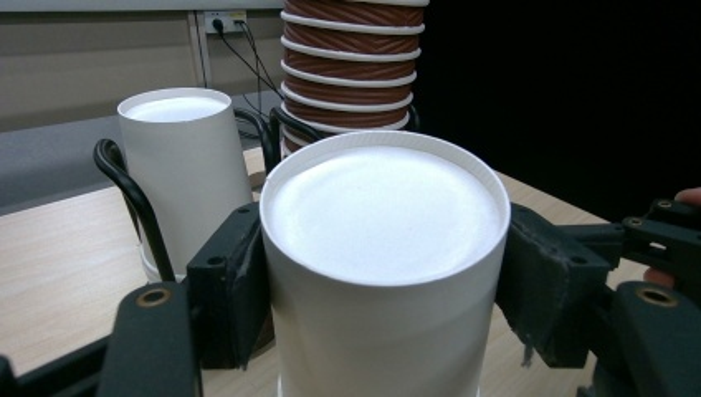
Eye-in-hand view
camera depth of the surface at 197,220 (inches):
7.4
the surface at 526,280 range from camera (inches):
3.1
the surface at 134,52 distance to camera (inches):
50.1
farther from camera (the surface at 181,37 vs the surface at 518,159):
surface at 181,37
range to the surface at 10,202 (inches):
52.9
